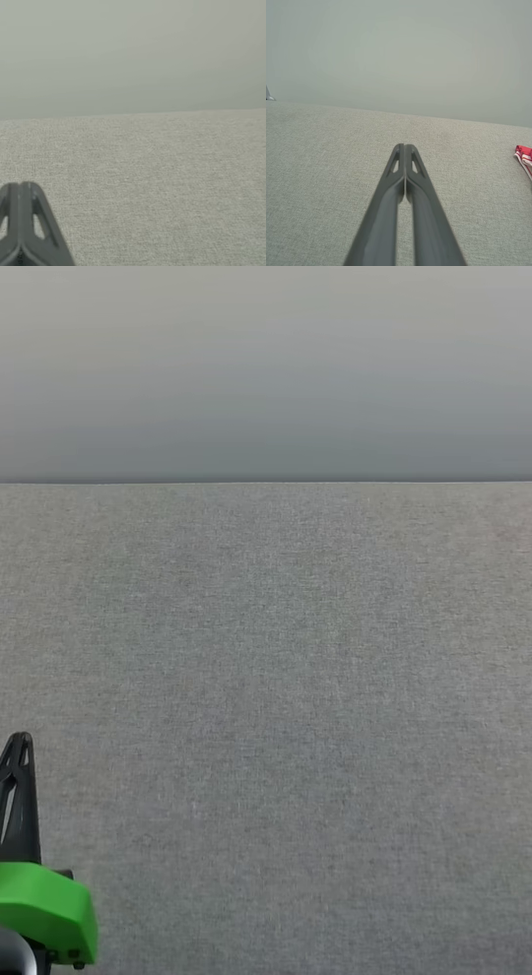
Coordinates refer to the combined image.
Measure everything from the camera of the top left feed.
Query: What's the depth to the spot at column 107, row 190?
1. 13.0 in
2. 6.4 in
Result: 1
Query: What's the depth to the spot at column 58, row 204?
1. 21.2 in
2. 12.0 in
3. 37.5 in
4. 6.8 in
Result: 2
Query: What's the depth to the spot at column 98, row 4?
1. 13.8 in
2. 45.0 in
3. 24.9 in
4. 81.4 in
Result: 3
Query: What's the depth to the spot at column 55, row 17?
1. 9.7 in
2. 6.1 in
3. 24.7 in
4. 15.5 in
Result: 3
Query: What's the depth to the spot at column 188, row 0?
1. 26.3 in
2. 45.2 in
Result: 1
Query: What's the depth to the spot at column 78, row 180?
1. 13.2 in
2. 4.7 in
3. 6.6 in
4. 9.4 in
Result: 1
